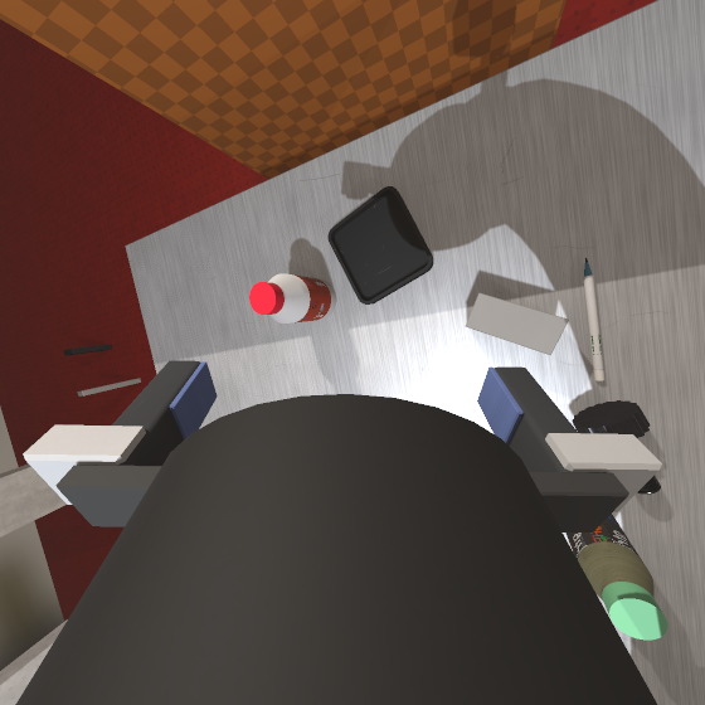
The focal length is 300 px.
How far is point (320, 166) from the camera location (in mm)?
341

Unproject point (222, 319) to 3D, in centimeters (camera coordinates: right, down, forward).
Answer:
(-19.1, -4.9, 43.3)

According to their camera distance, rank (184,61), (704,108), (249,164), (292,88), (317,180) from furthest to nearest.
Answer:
(249,164), (292,88), (184,61), (317,180), (704,108)

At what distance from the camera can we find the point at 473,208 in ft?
0.95

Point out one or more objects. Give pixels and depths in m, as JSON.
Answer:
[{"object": "bottle", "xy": [293, 298], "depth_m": 0.285}, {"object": "bolt", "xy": [616, 423], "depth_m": 0.233}, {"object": "tray", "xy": [380, 247], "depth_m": 0.326}, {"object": "block", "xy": [516, 324], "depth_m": 0.249}, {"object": "pen", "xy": [593, 324], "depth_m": 0.261}]

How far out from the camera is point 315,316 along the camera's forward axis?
331 millimetres

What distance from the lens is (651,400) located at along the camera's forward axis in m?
0.26

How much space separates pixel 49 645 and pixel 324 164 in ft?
5.51

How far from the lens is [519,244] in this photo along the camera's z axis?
10.97 inches

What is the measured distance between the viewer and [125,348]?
2.05 m

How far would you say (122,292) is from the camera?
197.2 centimetres

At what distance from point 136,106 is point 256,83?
175.9 centimetres

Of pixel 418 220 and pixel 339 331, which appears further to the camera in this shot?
pixel 339 331

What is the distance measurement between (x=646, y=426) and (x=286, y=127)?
2.776 feet

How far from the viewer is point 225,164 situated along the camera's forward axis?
4.941ft

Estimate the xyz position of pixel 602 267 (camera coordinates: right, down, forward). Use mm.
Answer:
(218, -74, 258)

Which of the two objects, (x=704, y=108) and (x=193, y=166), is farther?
(x=193, y=166)

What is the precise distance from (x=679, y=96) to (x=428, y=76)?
56.4 centimetres
